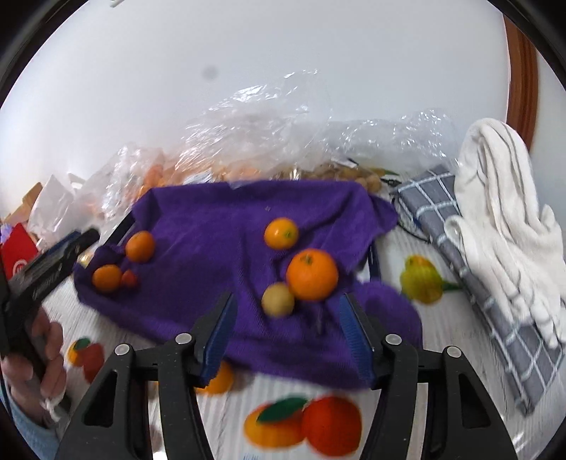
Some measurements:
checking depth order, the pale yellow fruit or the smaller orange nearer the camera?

Pretty sure it's the pale yellow fruit.

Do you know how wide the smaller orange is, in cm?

Maybe 3.5 cm.

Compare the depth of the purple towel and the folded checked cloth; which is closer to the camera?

Pretty sure it's the folded checked cloth.

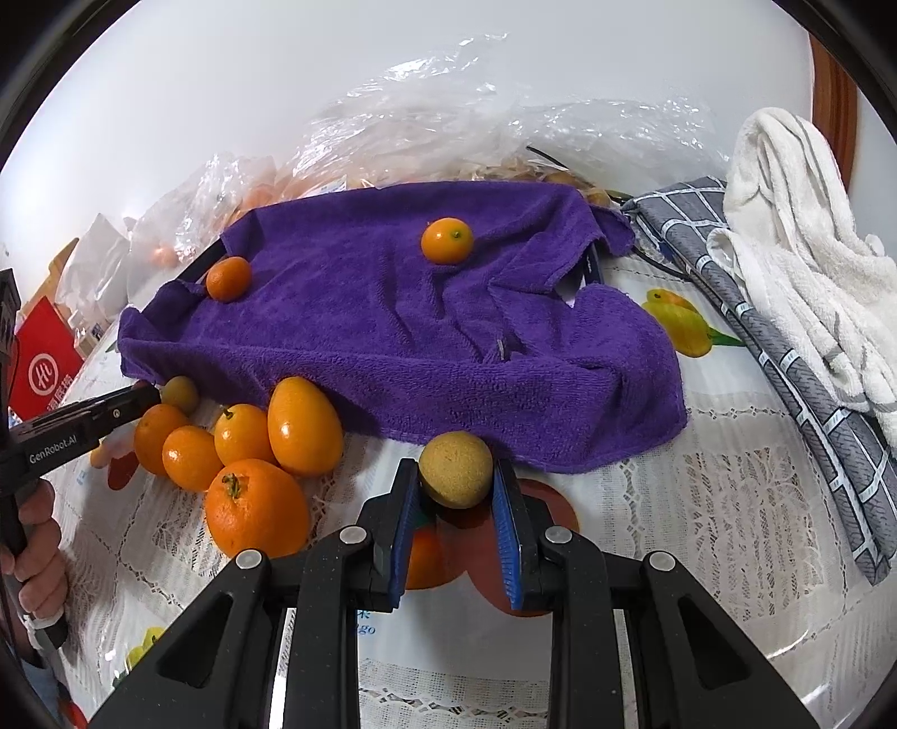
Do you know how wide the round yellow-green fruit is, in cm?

Maybe 2.5 cm.

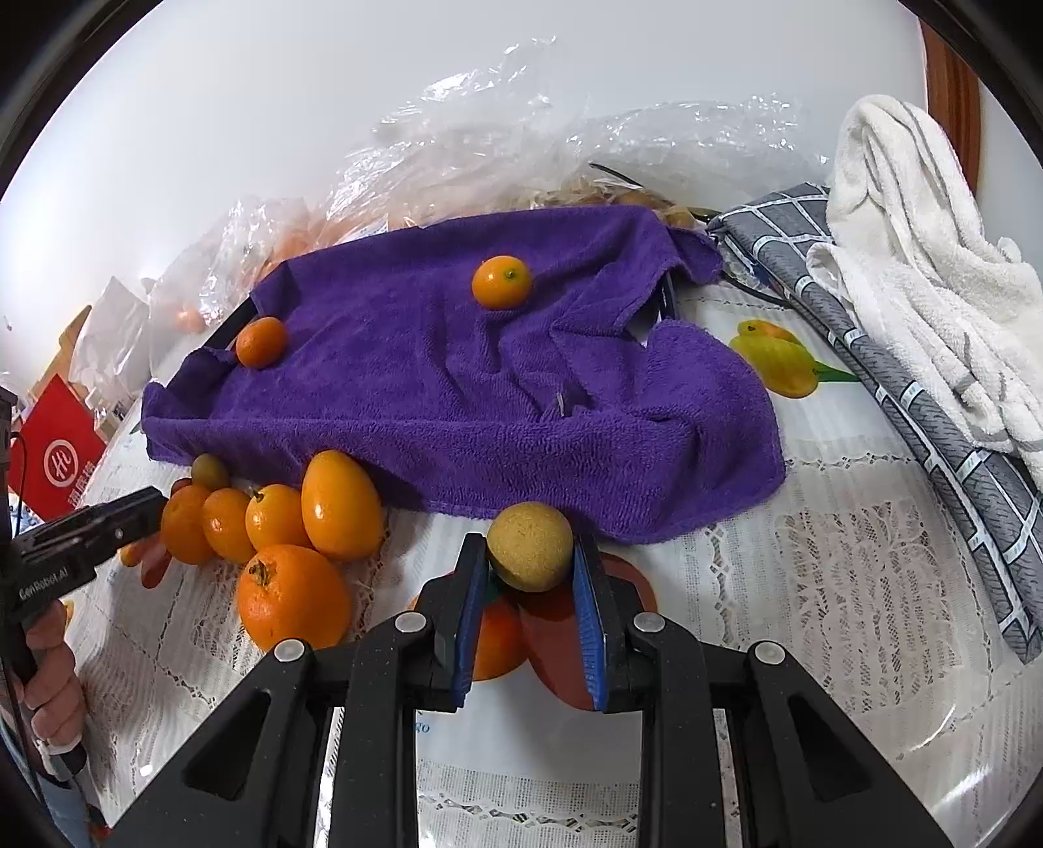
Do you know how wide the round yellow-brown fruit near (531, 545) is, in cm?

Maybe 2.4 cm.

